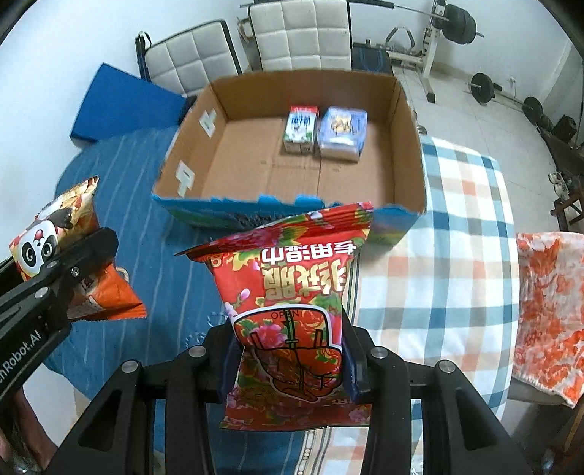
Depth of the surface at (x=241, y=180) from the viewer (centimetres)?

Approximately 39.2 centimetres

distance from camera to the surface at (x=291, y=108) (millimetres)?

Approximately 390 millimetres

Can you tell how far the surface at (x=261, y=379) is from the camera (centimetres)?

Approximately 8.9 centimetres

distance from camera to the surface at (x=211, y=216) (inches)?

Approximately 11.9 inches

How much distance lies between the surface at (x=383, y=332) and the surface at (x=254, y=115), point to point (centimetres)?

Approximately 45.4 centimetres

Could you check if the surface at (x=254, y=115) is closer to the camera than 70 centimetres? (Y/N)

Y

